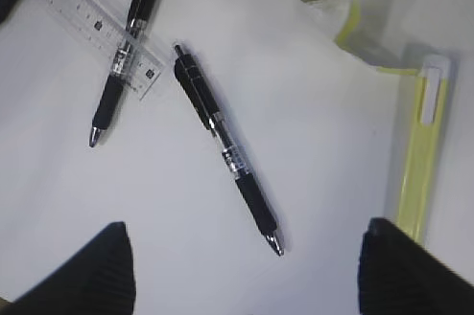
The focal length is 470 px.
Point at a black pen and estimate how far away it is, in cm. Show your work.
Location: (189, 74)
Edges: (175, 50), (281, 245)
Apparent size = √((281 − 175)² + (245 − 50)²) = 222 px
True size ≈ 14.1 cm
Depth = focal length × true size ÷ apparent size = 470 × 14.1 ÷ 222 = 29.9 cm
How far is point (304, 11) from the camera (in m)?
0.280
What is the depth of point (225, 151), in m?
0.294
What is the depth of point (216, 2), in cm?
29.8
